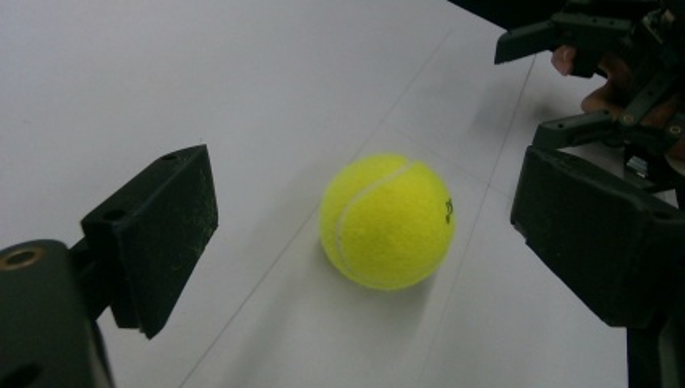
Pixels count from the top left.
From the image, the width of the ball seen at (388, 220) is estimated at six centimetres.
